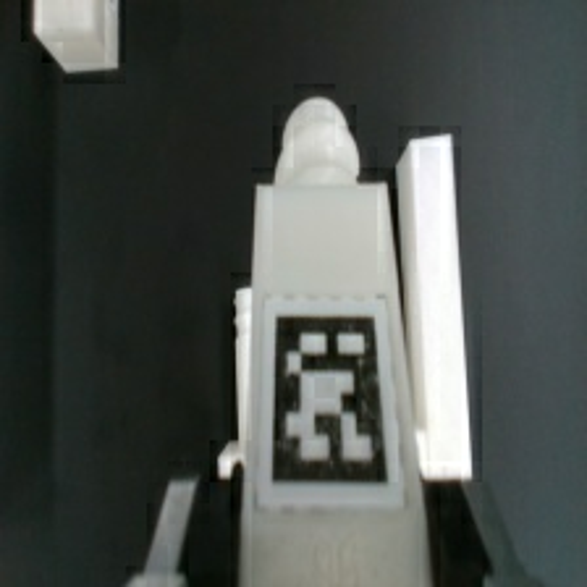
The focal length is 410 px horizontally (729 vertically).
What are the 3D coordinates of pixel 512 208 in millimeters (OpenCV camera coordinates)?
(121, -26, 235)

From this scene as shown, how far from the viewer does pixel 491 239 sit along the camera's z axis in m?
0.234

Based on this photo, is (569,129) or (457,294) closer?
(457,294)

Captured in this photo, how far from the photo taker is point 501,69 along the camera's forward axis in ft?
0.779

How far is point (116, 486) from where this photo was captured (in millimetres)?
228

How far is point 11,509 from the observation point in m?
0.228

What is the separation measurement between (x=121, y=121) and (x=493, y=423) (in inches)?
9.03

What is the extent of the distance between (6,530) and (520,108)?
317 mm

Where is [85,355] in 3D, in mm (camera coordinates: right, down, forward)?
(-118, 21, 231)

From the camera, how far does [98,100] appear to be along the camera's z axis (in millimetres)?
236

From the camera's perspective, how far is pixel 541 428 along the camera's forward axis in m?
0.231

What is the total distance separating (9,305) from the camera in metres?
0.232

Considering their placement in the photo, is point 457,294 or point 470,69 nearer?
point 457,294

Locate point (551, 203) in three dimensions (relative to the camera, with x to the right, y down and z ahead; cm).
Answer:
(14.3, -2.7, 23.5)

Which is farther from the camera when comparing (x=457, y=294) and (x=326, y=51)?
(x=326, y=51)

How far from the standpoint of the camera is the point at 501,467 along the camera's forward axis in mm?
230

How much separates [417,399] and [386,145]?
0.269 feet

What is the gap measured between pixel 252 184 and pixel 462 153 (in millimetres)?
119

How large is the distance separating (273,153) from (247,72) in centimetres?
3.0

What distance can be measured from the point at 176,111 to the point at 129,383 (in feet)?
0.295

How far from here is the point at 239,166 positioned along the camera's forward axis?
235 millimetres
